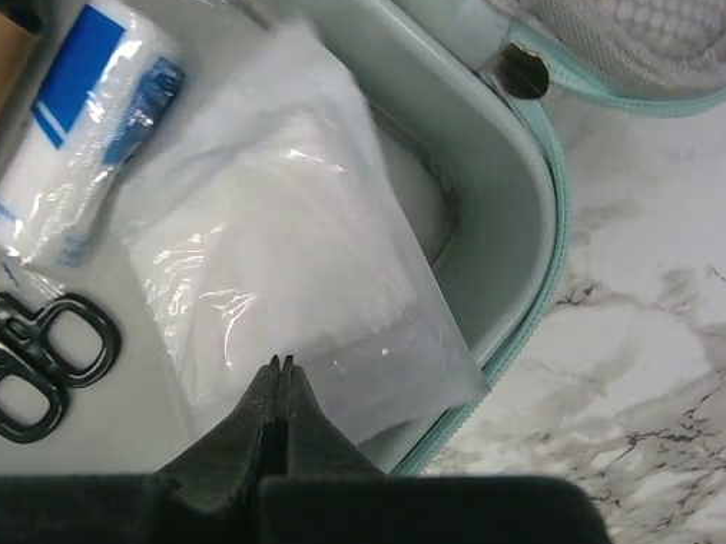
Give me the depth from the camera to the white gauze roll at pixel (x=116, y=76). 165 mm from the camera.
